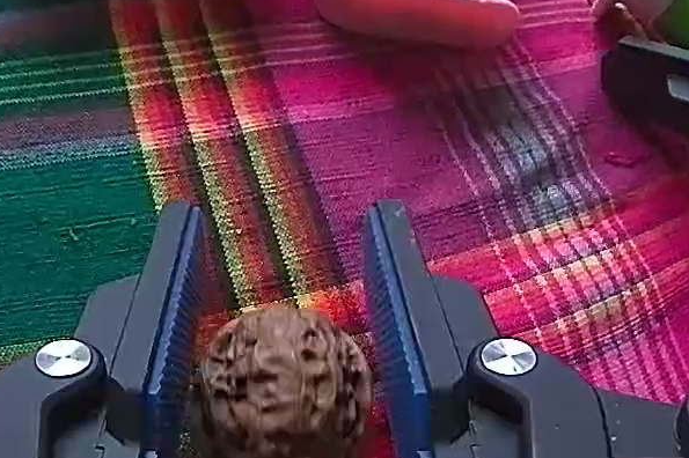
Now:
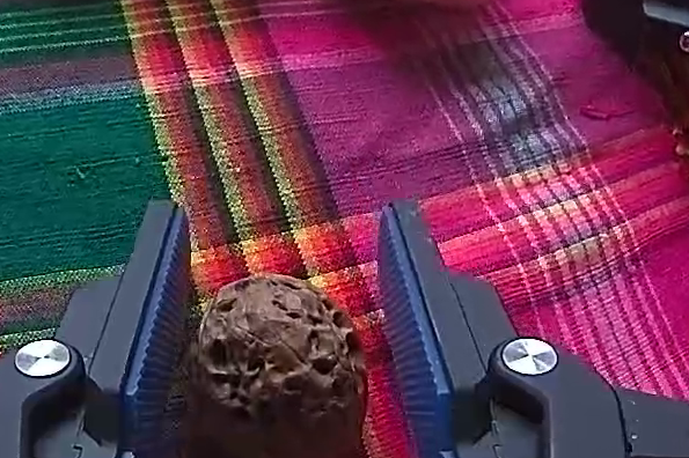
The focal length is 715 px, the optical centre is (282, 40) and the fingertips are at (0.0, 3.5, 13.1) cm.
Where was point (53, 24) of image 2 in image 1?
[49, 75]
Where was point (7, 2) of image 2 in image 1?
[1, 49]
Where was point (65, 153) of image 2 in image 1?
[58, 213]
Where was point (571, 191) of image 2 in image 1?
[593, 246]
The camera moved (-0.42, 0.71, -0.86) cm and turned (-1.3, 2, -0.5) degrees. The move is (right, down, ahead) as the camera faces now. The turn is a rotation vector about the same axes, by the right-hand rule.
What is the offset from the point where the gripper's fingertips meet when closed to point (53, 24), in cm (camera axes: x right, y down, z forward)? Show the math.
Same point in image 1: (49, 75)
Lens distortion: small
Without the rotation = (49, 75) rotated by (1.3, -2, 0.5) degrees = (21, 57)
Shift in y = 57 − 24 = 33 px
Pixels from centre = 57 − 40 = 17 px
Depth = (focal length × move down − pixels from centre × move ahead) / shift = (715 × 0.71 − 17 × (-0.86)) / 33 = (507.65 − (-14.62)) / 33 = 522.27 / 33 = 15.8 cm
Right of the camera = (x − centre x) × depth / focal length = (53 − 282) × 15.8 / 715 = -5.1 cm
Down from the camera = (y − centre y) × depth / focal length = (24 − 40) × 15.8 / 715 = -0.4 cm
Offset = (right, down, depth) − fingertips = (-5.1, -0.4, 15.8) − (0.0, 3.5, 13.1) = (-5.1, -3.9, 2.7) cm
Between the fingers? no
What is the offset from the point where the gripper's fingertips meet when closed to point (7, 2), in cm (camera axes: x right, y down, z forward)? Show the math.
Same point in image 1: (1, 49)
Lens distortion: large, but it mostly cancels out here
Without the rotation = (1, 49) rotated by (1.3, -2, 0.5) degrees = (-28, 30)
Shift in x = -28 − 7 = -35 px
Pixels from centre = -28 − 282 = -310 px
Depth = (focal length × move right − pixels from centre × move ahead) / shift = (715 × (-0.42) − (-310) × (-0.86)) / (-35) = (-300.3 − 266.6) / (-35) = -566.9 / (-35) = 16.2 cm
Right of the camera ≈ -6.6 cm
Down from the camera ≈ -0.9 cm
Offset = (right, down, depth) − fingertips = (-6.6, -0.9, 16.2) − (0.0, 3.5, 13.1) = (-6.6, -4.4, 3.1) cm
Between the fingers? no
